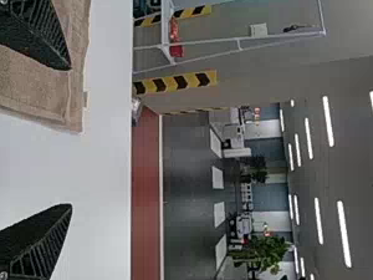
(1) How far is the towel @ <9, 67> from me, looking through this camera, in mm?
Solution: 282 millimeters
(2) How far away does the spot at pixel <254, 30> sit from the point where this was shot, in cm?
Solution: 214.7 centimeters
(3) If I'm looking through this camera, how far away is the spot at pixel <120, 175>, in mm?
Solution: 517 millimeters
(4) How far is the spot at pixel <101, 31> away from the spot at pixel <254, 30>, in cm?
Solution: 191.5 centimeters
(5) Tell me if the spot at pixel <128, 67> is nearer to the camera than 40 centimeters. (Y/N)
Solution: N
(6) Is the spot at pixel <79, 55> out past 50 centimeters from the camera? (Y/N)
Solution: N
